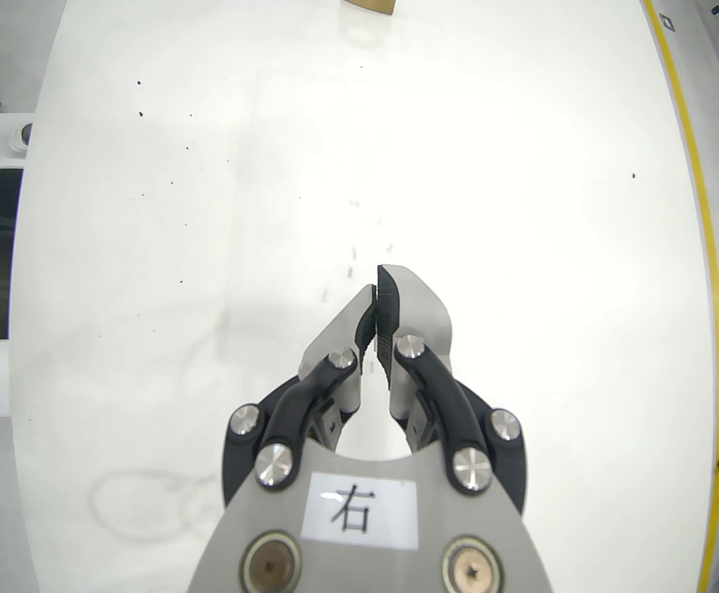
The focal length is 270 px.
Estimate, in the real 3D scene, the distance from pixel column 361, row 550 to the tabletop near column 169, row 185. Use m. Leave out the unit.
0.215
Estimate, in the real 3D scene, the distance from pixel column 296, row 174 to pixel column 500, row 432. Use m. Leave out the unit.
0.181
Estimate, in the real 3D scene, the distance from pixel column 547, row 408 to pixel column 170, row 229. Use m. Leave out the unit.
0.289
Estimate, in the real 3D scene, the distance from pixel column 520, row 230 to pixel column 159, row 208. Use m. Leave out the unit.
0.255
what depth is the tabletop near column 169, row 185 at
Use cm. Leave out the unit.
17.3
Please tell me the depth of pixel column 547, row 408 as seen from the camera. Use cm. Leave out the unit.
18.7
